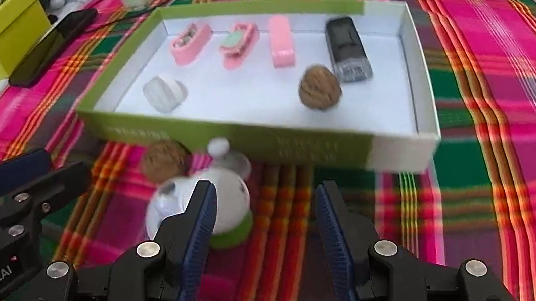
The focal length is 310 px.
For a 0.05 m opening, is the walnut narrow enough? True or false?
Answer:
True.
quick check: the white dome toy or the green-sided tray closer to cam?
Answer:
white dome toy
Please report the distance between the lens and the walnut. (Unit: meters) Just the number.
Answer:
0.19
